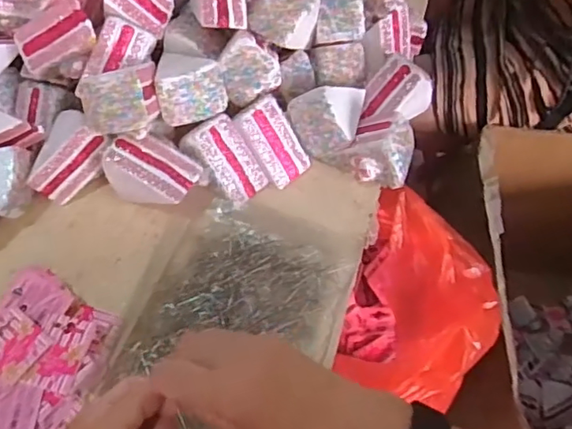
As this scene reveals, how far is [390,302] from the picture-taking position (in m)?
0.733

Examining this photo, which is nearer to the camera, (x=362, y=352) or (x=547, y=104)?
(x=362, y=352)

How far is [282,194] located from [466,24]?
779 mm

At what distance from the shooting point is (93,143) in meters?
0.549

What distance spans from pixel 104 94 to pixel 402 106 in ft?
1.097

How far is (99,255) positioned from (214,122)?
0.582 feet

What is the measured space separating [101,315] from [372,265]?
0.379 meters

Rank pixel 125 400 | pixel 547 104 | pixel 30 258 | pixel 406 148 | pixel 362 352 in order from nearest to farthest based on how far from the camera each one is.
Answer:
pixel 125 400, pixel 30 258, pixel 406 148, pixel 362 352, pixel 547 104

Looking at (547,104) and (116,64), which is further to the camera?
(547,104)

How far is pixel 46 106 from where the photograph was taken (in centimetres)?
58.3

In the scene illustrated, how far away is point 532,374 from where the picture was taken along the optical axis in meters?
1.466

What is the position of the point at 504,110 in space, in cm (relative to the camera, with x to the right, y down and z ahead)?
(41.5, -20.3, 110.4)

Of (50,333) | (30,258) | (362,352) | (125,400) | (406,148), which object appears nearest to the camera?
(125,400)

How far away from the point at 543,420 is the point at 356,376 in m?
1.029

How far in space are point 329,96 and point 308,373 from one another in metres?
0.332

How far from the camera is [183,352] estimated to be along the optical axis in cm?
33.0

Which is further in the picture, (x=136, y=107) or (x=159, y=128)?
(x=159, y=128)

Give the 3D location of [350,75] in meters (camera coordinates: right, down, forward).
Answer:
(0.076, -0.166, 0.660)

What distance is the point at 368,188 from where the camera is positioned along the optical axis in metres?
0.625

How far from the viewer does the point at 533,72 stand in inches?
42.67

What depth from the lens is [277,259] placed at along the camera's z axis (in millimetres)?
554

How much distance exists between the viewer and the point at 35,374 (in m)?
0.456

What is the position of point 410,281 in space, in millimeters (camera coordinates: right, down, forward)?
(153, 81, 726)
